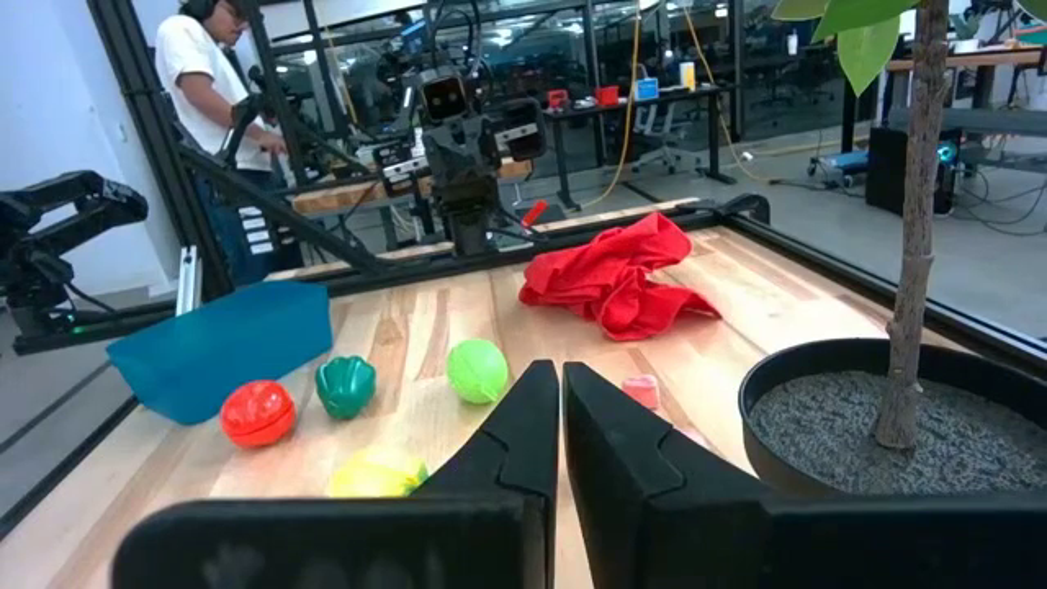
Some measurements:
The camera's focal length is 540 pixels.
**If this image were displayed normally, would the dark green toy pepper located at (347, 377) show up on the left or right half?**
left

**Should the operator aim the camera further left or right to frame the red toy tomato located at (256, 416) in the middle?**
left

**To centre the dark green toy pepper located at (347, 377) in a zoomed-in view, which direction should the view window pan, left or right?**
left

